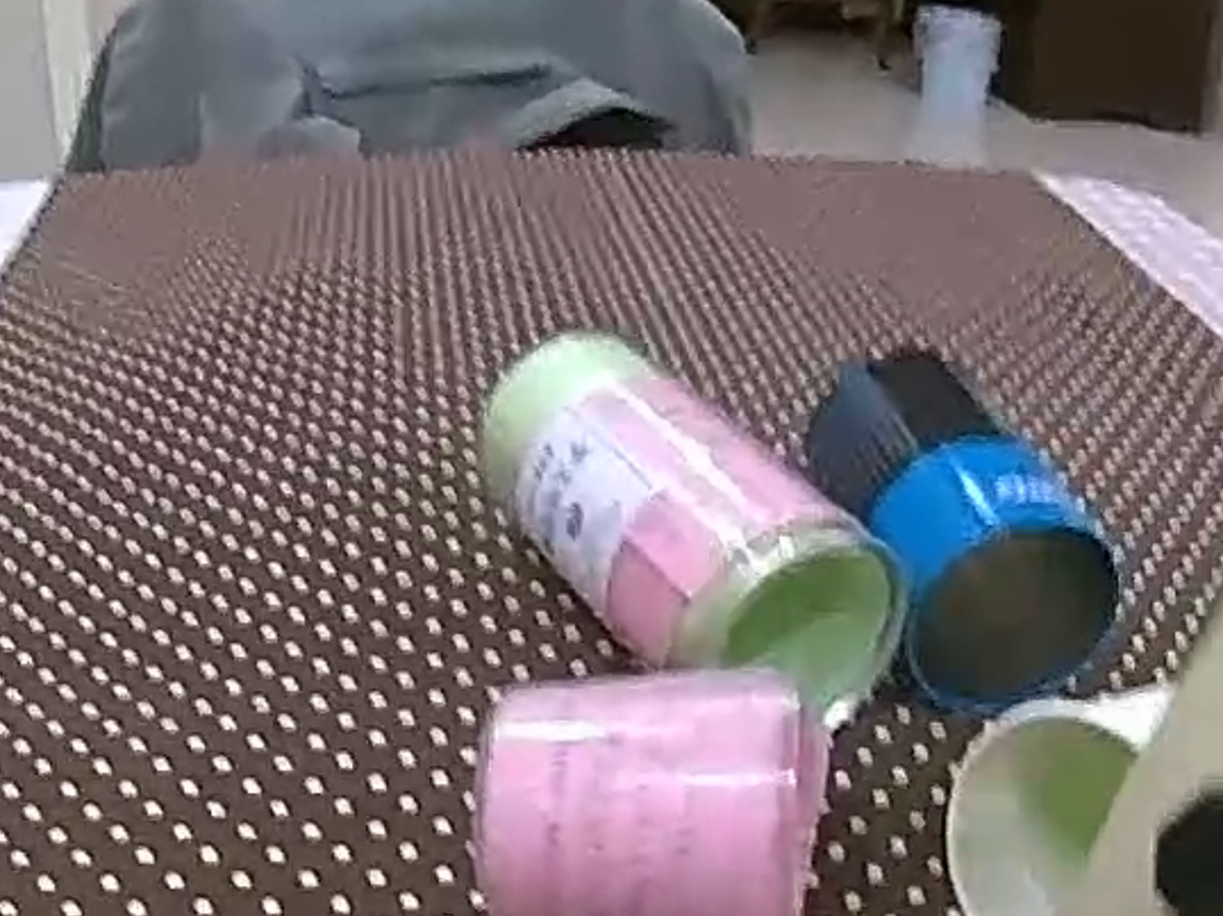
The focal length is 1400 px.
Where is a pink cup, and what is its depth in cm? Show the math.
Location: (649, 814)
Edges: (480, 782), (814, 823)
Size in the image = sqrt((814 - 480)^2 + (823 - 782)^2) = 337 px
Physical size: about 6.9 cm
Distance from the camera = focal length * physical size / size in the image = 1400 * 6.9 / 337 = 28.7 cm
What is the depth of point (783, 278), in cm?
64.4
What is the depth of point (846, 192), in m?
0.759
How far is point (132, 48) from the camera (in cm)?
97.3
